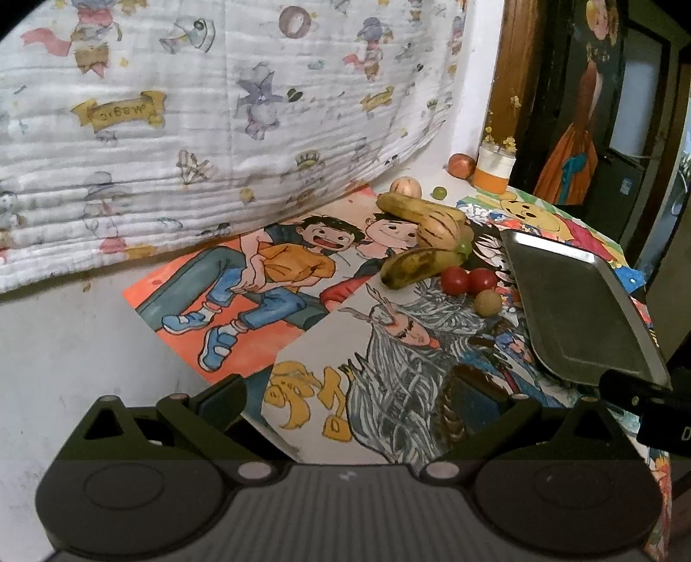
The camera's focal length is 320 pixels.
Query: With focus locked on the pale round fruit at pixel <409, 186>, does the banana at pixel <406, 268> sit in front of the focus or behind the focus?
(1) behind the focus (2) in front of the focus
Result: (2) in front of the focus
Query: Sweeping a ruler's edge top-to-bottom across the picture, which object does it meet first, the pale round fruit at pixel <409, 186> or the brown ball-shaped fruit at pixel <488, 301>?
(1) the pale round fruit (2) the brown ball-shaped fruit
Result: (1) the pale round fruit
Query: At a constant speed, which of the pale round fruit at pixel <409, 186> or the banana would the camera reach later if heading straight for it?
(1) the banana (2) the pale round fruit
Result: (2) the pale round fruit
